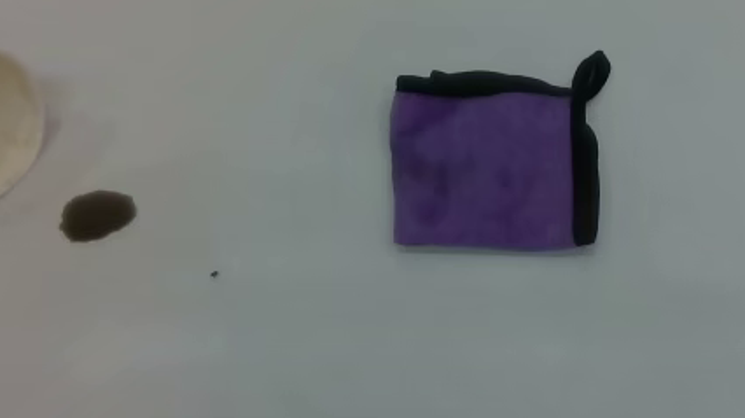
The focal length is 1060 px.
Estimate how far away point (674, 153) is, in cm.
60.5
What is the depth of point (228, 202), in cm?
60.4
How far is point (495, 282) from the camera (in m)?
0.567
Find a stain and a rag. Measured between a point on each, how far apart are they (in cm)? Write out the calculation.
Stain: pixel (98, 215), depth ≈ 60.4 cm
Rag: pixel (490, 167), depth ≈ 60.3 cm
Offset in the image plane ≈ 22.3 cm
Depth offset = 60.4 - 60.3 = 0.1 cm
Total distance = √(offset in the image plane² + depth offset²) = √(22.3² + 0.1²) = 22.3 cm
